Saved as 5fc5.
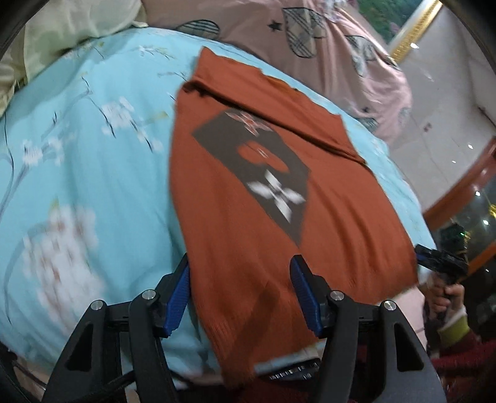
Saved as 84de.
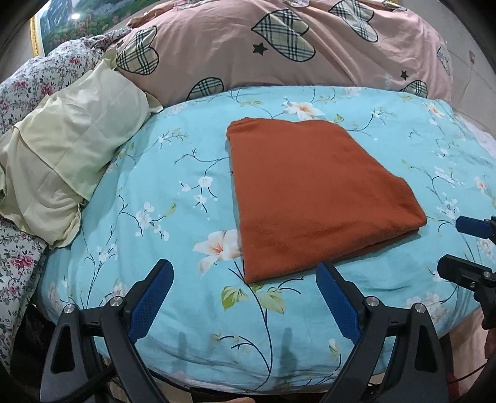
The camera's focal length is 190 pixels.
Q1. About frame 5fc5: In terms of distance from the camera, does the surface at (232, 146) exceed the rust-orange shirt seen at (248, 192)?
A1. yes

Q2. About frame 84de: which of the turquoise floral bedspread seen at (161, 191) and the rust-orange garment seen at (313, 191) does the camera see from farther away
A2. the turquoise floral bedspread

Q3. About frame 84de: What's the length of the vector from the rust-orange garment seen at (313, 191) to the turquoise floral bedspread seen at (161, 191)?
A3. about 0.258 metres

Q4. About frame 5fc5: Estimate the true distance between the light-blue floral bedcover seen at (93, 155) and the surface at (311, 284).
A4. about 0.189 metres

